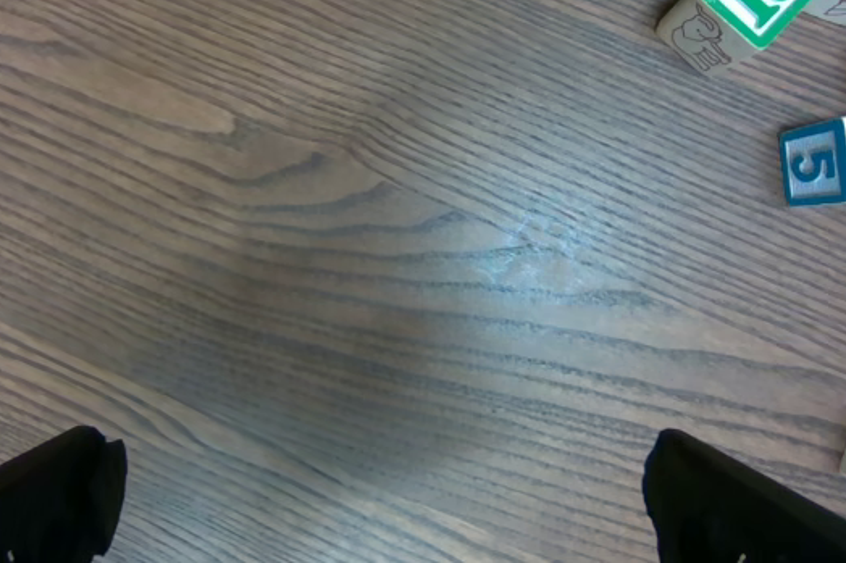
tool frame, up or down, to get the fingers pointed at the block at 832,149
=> The gripper should go up.
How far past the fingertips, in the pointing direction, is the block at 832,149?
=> I'd say 11 centimetres.
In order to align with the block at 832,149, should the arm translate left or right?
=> I'd say right.
